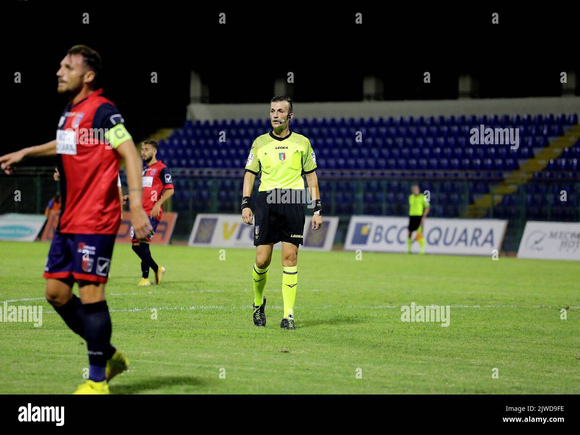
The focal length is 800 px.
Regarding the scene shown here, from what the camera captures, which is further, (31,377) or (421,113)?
(421,113)

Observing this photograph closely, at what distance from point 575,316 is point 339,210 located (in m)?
18.5

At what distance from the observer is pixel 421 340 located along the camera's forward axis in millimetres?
8521

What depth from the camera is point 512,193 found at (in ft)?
89.3

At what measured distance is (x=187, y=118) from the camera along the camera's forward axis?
125 feet

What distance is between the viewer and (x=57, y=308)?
5.70m

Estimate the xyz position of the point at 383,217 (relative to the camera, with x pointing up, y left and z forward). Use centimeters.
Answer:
(1, -328, 2795)

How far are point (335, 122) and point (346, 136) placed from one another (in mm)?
1240

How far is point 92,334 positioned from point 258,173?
4.12m

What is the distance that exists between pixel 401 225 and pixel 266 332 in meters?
19.2

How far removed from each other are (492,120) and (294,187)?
24160 millimetres

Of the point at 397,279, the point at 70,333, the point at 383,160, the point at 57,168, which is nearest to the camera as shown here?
the point at 57,168

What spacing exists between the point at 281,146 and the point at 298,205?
70 centimetres

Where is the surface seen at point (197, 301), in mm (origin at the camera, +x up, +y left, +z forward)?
(-1221, 1343, 11580)

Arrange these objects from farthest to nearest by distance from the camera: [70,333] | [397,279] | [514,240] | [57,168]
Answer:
[514,240], [397,279], [70,333], [57,168]

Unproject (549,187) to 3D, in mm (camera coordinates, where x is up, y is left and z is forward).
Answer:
(1011, -8678, 26581)

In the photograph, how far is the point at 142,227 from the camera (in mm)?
5263

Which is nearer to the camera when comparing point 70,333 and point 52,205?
point 70,333

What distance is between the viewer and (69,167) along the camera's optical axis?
18.2 ft

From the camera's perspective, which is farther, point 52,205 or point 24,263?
point 52,205

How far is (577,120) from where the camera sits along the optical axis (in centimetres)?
3153

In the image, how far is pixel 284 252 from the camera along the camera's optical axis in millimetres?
9117

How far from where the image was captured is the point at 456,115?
33.8 m
